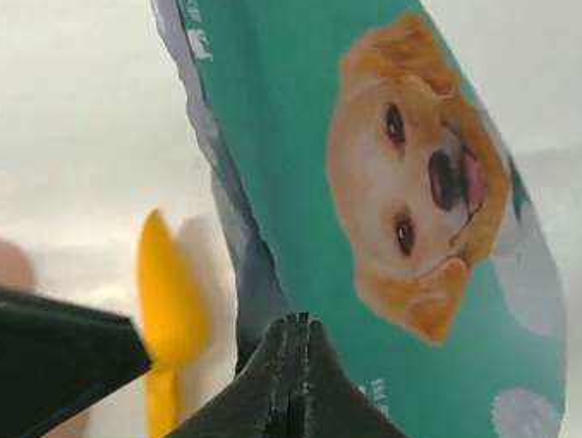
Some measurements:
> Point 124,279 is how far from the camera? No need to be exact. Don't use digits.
Fifty-five centimetres.
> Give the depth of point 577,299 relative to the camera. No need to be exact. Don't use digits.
Forty-six centimetres.
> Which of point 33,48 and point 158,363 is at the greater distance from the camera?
Point 33,48.
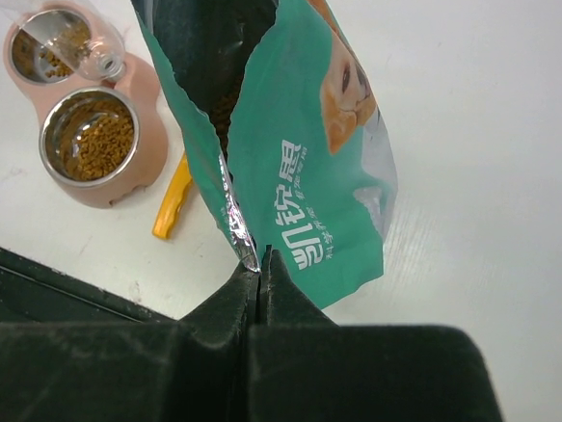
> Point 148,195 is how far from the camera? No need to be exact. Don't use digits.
Fifty-one centimetres.
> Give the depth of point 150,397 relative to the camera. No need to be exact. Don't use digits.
Three centimetres.
